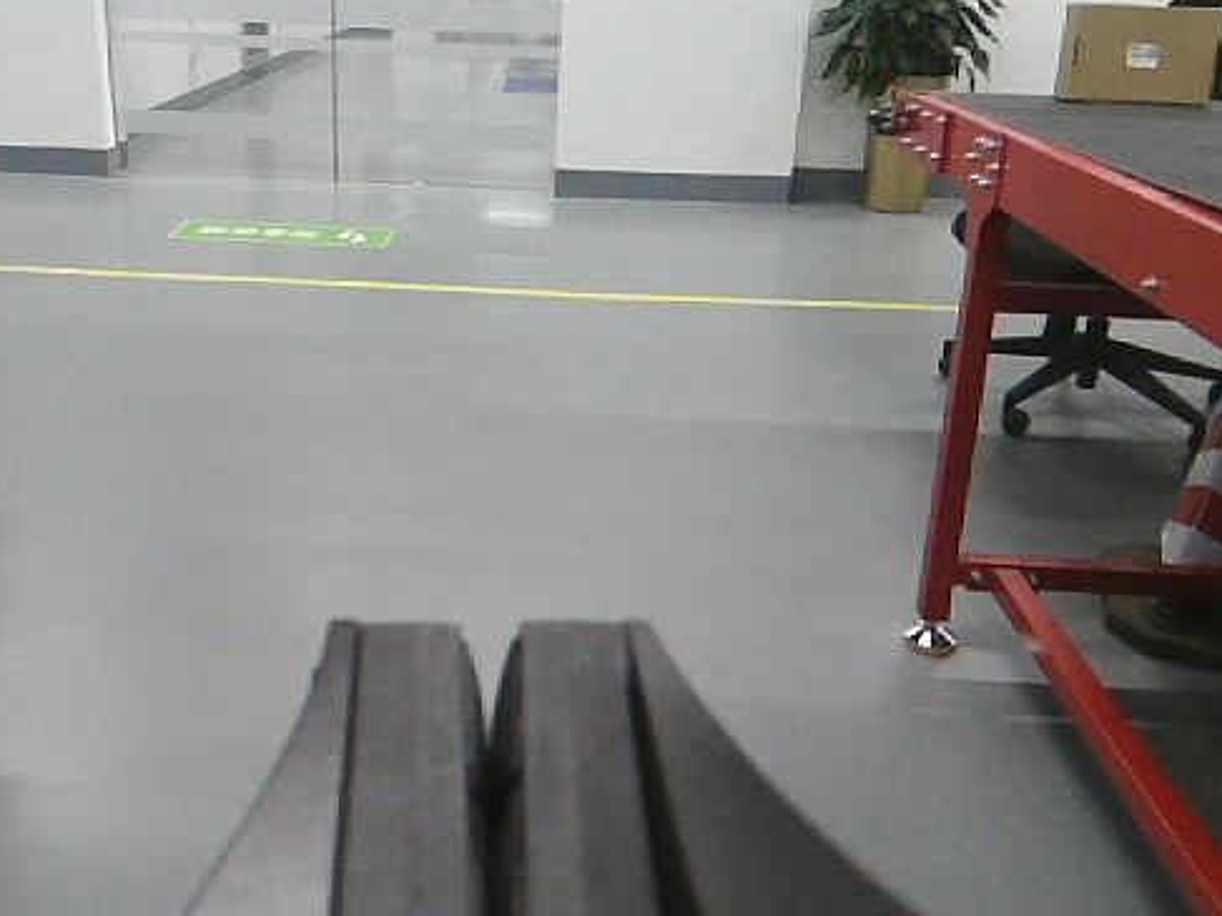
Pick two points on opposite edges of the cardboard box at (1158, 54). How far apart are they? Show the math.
True size ≈ 25.3 cm
Endpoints: (1063, 51), (1216, 57)
Size in pixels = √((1216 − 1063)² + (57 − 51)²) = 153 px
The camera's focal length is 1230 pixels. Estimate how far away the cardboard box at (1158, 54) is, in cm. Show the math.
Distance = focal length × true size / size in pixels = 1230 × 25.3 / 153 = 203.4 cm
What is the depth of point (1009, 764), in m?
1.619
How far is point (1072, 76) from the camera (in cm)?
200.1
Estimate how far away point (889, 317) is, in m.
3.530
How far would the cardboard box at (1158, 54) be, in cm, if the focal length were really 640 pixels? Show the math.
Distance = focal length × true size / size in pixels = 640 × 25.3 / 153 = 105.8 cm
